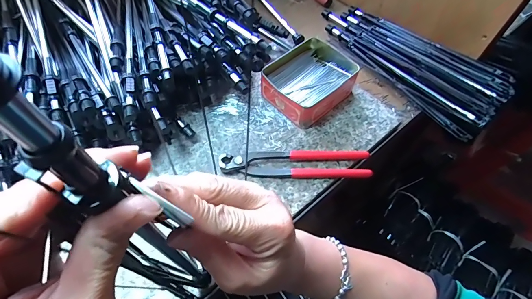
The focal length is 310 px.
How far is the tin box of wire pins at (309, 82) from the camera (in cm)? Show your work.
Edge pixels: (275, 107), (342, 53)
Actual size across the line of sight ≈ 12.9 cm
Size in pixels = √((342 - 275)² + (107 - 53)²) = 86 px
Distance from the camera = focal length × actual size / size in pixels = 310 × 12.9 / 86 = 46.5 cm
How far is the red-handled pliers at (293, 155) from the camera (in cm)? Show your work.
Edge pixels: (220, 169), (369, 169)
Actual size across the line of sight ≈ 19.7 cm
Size in pixels = 369 - 220 = 149 px
Distance from the camera = focal length × actual size / size in pixels = 310 × 19.7 / 149 = 41.0 cm
